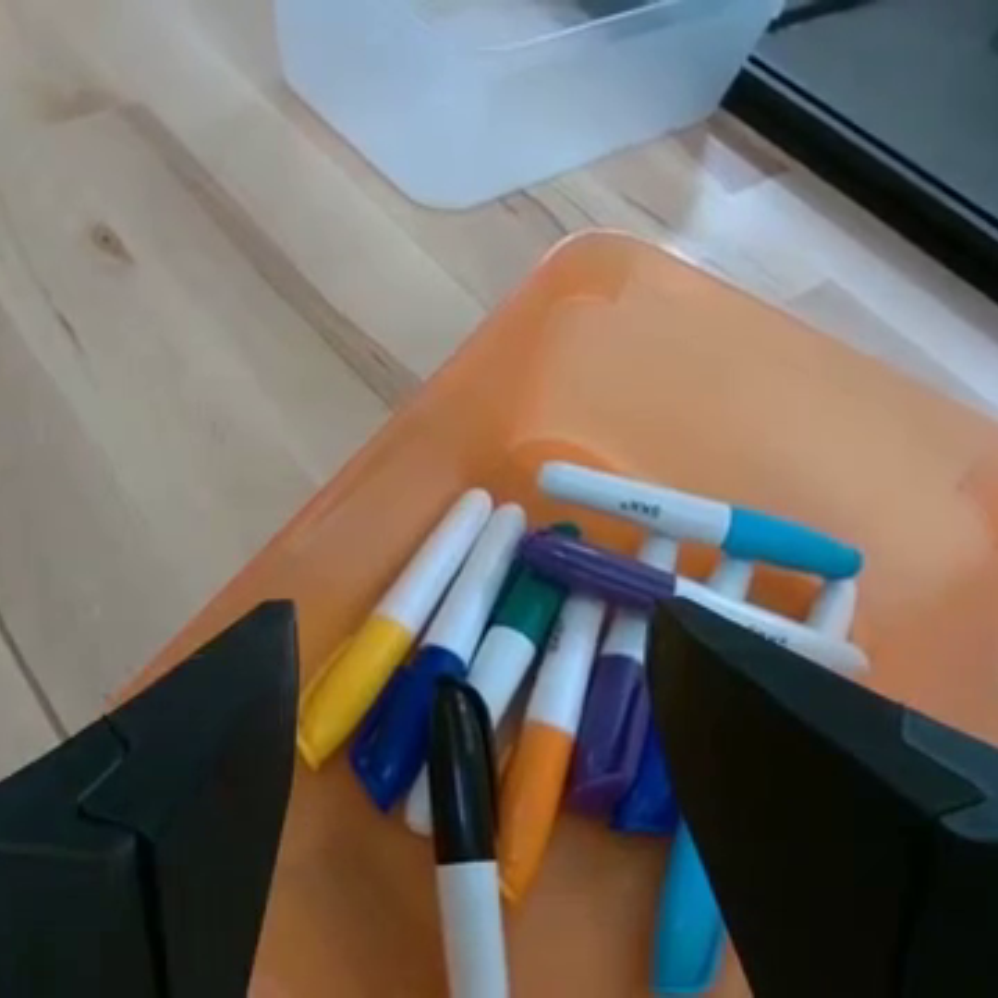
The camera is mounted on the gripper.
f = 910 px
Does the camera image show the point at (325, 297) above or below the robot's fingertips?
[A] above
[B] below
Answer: A
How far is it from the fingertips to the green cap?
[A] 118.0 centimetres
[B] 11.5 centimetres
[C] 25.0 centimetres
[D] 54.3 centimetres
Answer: B
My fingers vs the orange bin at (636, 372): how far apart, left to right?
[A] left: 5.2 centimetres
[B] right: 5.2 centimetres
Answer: B
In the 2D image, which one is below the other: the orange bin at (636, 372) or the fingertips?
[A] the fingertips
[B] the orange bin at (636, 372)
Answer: A
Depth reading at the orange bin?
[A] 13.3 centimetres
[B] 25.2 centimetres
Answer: B
